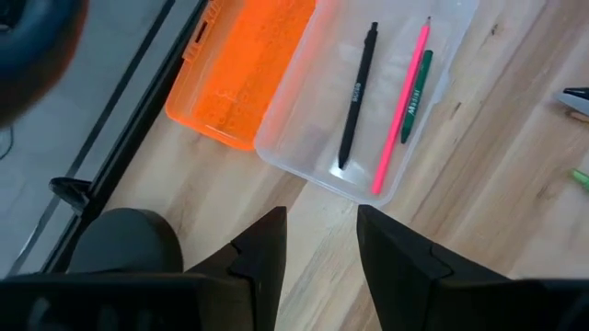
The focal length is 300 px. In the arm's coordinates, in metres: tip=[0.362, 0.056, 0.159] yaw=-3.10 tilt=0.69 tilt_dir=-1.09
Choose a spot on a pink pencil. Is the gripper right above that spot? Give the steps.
Pink pencil: at (401, 109)
Going straight down, the gripper lands at: (372, 238)
Offset right in the image ≈ 0.035 m
Offset up in the image ≈ 0.111 m
Image right, in the arm's axes = (cos(yaw), sin(yaw)) = (cos(-3.10), sin(-3.10)) = (-0.999, -0.042)
Image up, in the arm's axes = (-sin(yaw), cos(yaw)) = (0.042, -0.999)
Move = offset right × image right + offset up × image up = 0.035 × (-0.999, -0.042) + 0.111 × (0.042, -0.999) = (-0.030, -0.112) m
New position = tip + move = (0.362, 0.056) + (-0.030, -0.112) = (0.332, -0.056) m
Distance to move = √((-0.030)² + (-0.112)²) = 0.116 m
Lined up (within 0.02 m)? 0.116 ≥ 0.02, so no
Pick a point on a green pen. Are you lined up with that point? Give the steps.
Green pen: at (418, 85)
Going straight down, the gripper lands at: (372, 238)
Offset right in the image ≈ 0.050 m
Offset up in the image ≈ 0.130 m
Image right, in the arm's axes = (cos(yaw), sin(yaw)) = (cos(-3.10), sin(-3.10)) = (-0.999, -0.042)
Image up, in the arm's axes = (-sin(yaw), cos(yaw)) = (0.042, -0.999)
Move = offset right × image right + offset up × image up = 0.050 × (-0.999, -0.042) + 0.130 × (0.042, -0.999) = (-0.044, -0.132) m
New position = tip + move = (0.362, 0.056) + (-0.044, -0.132) = (0.318, -0.076) m
Distance to move = √((-0.044)² + (-0.132)²) = 0.139 m
Lined up (within 0.02 m)? 0.139 ≥ 0.02, so no
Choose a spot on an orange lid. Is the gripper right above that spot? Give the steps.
Orange lid: at (245, 68)
Going straight down, the gripper lands at: (372, 238)
Offset right in the image ≈ -0.129 m
Offset up in the image ≈ 0.194 m
Image right, in the arm's axes = (cos(yaw), sin(yaw)) = (cos(-3.10), sin(-3.10)) = (-0.999, -0.042)
Image up, in the arm's axes = (-sin(yaw), cos(yaw)) = (0.042, -0.999)
Move = offset right × image right + offset up × image up = -0.129 × (-0.999, -0.042) + 0.194 × (0.042, -0.999) = (0.137, -0.188) m
New position = tip + move = (0.362, 0.056) + (0.137, -0.188) = (0.499, -0.132) m
Distance to move = √(0.137² + (-0.188)²) = 0.233 m
Lined up (within 0.02 m)? 0.233 ≥ 0.02, so no
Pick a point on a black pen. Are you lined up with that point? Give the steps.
Black pen: at (357, 97)
Going straight down, the gripper lands at: (372, 238)
Offset right in the image ≈ -0.003 m
Offset up in the image ≈ 0.128 m
Image right, in the arm's axes = (cos(yaw), sin(yaw)) = (cos(-3.10), sin(-3.10)) = (-0.999, -0.042)
Image up, in the arm's axes = (-sin(yaw), cos(yaw)) = (0.042, -0.999)
Move = offset right × image right + offset up × image up = -0.003 × (-0.999, -0.042) + 0.128 × (0.042, -0.999) = (0.008, -0.128) m
New position = tip + move = (0.362, 0.056) + (0.008, -0.128) = (0.370, -0.072) m
Distance to move = √(0.008² + (-0.128)²) = 0.128 m
Lined up (within 0.02 m)? 0.128 ≥ 0.02, so no
